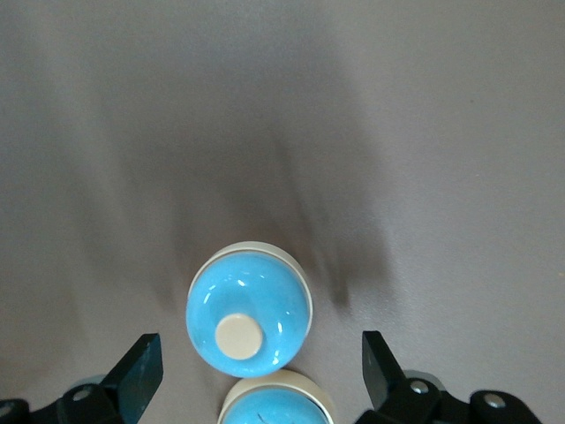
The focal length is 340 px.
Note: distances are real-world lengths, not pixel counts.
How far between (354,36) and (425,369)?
0.176 metres

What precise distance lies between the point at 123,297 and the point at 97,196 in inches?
2.22

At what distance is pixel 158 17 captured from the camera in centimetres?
17.2

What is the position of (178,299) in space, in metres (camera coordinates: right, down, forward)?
(-0.057, 0.046, 0.185)

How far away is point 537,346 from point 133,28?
26.5cm

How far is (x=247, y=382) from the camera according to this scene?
0.179m

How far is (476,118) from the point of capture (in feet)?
0.551

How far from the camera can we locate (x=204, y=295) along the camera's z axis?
0.151m

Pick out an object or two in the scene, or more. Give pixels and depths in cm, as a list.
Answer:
- blue bell [249, 310]: 14.4 cm

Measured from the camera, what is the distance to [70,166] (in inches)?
7.15

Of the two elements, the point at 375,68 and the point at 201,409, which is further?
the point at 201,409

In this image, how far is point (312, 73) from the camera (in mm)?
171

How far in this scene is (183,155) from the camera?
0.583ft

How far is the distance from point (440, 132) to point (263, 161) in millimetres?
90

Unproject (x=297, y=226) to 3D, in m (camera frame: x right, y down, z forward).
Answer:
(0.007, 0.007, 0.178)

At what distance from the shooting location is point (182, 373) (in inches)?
7.41

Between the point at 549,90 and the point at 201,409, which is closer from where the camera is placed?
the point at 549,90
